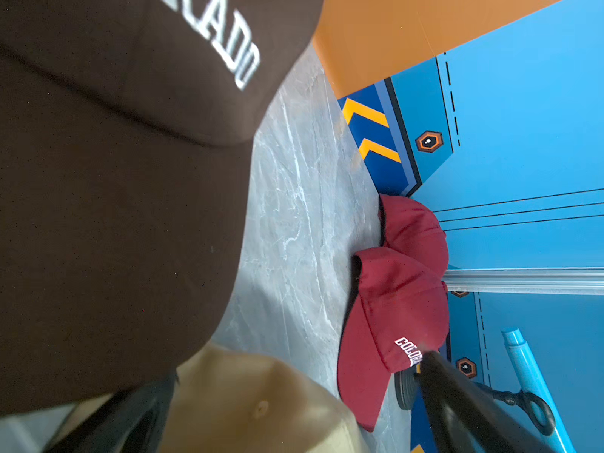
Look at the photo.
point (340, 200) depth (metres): 0.381
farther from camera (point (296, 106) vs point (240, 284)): point (296, 106)
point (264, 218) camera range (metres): 0.238
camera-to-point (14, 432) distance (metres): 0.103
